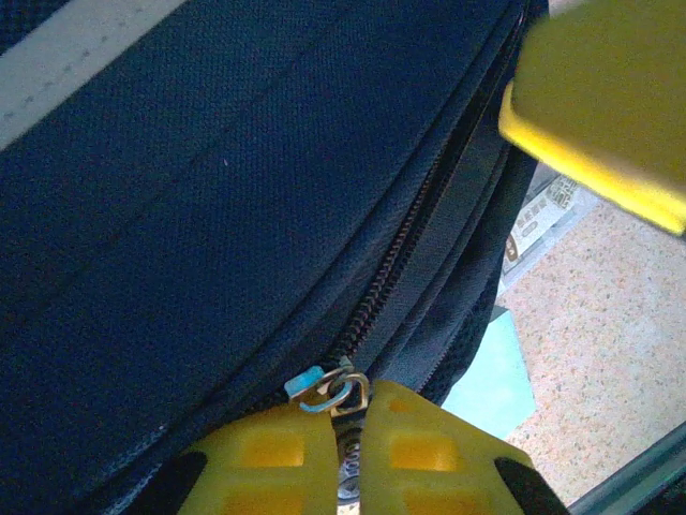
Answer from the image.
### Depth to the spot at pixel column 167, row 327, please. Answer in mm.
Estimated at 65 millimeters.

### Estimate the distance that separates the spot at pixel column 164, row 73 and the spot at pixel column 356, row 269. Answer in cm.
Close to 4 centimeters.

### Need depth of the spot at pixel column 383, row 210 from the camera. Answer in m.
About 0.08 meters from the camera.

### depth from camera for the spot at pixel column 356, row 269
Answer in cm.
Estimated at 8 centimeters.

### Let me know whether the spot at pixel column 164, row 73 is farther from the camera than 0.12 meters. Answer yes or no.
No.

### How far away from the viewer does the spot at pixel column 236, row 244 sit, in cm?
7 centimeters or so.

